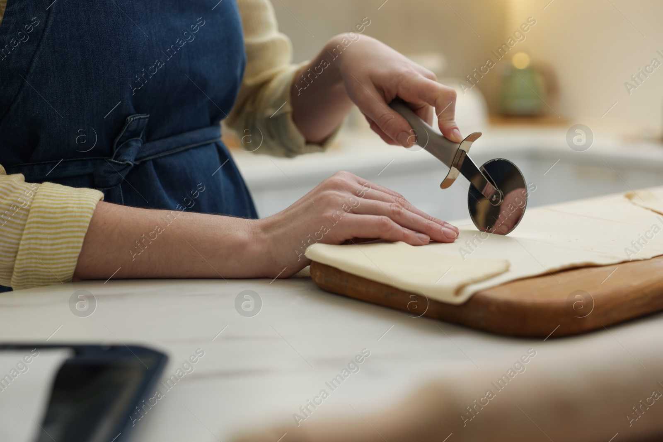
**Question:** Tell which is farther away: the sheet of dough at (407, 266) or the point at (172, 39).
**Answer:** The point at (172, 39)

**Question:** Tell which is farther away: the rotary pizza cutter at (485, 179) or the point at (343, 357).
**Answer:** The rotary pizza cutter at (485, 179)

**Question:** Tell which is farther away: the point at (647, 302) or the point at (274, 269).
**Answer:** The point at (274, 269)

**Question:** How far is the rotary pizza cutter at (485, 179) from the sheet of dough at (407, 266)?
**Answer:** 6.0 inches

